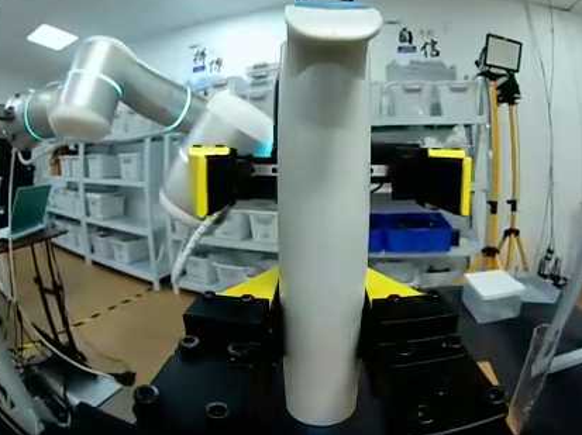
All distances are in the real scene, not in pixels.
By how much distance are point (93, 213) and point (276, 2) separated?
9.293 feet

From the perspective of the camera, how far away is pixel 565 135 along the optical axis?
1.688 m

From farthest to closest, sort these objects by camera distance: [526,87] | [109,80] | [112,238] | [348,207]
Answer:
[112,238] → [526,87] → [109,80] → [348,207]

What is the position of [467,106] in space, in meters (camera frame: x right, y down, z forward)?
(1.091, -0.656, 1.513)

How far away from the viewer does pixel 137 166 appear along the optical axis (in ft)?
7.635

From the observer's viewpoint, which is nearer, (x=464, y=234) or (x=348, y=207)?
(x=348, y=207)

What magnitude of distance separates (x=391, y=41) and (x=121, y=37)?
3.108 meters

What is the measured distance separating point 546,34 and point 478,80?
4.508 feet

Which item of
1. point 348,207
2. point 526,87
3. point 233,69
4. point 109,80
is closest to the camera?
point 348,207

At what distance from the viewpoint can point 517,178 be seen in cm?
157.5

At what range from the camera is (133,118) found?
7.634 feet

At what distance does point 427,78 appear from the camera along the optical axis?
2.006m

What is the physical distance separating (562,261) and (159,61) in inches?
181.25

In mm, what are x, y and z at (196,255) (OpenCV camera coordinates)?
(-816, 349, 2487)

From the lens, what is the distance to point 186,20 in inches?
99.27

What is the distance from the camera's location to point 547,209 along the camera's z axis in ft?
5.999

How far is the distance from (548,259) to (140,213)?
4.040 meters

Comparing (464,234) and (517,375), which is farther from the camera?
(464,234)

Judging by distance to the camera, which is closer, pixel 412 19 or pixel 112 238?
pixel 412 19

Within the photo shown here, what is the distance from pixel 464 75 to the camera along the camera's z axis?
75.08 inches

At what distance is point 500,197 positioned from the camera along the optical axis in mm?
1929

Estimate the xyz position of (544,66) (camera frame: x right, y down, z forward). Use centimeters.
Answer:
(222.1, -121.3, 163.4)

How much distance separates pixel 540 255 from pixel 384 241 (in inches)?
62.16
